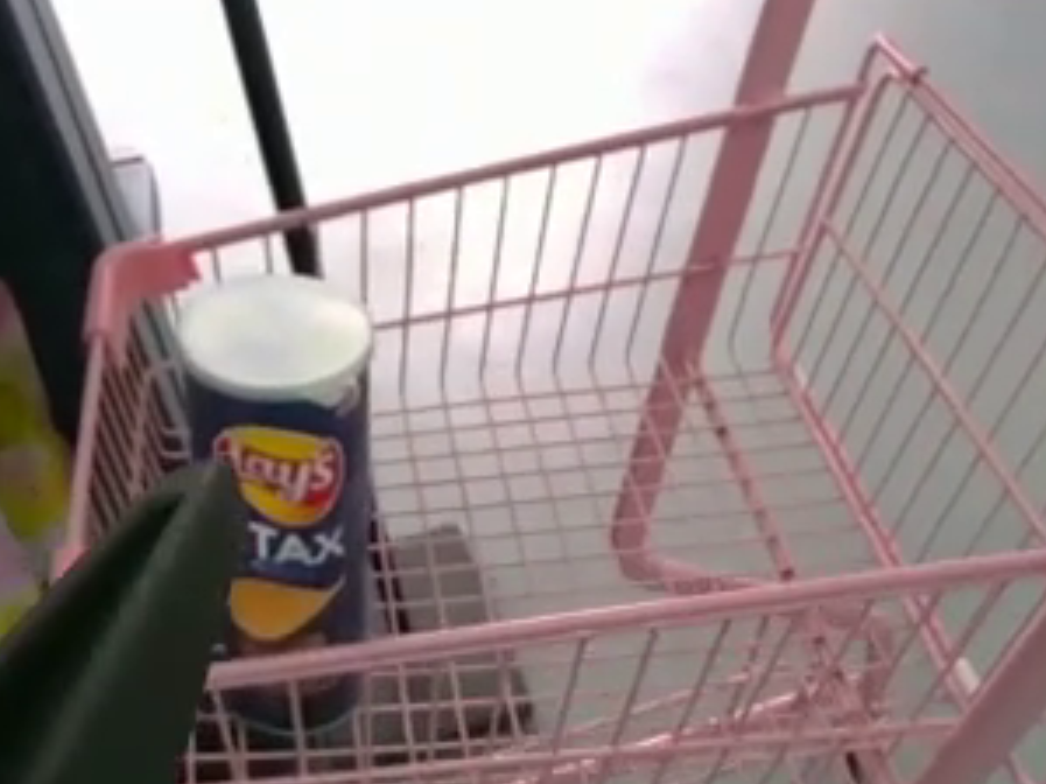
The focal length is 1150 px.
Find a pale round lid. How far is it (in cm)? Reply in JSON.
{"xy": [271, 330], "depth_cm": 40.5}
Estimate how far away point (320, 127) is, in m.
2.10
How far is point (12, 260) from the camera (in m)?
0.63
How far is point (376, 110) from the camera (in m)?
2.15
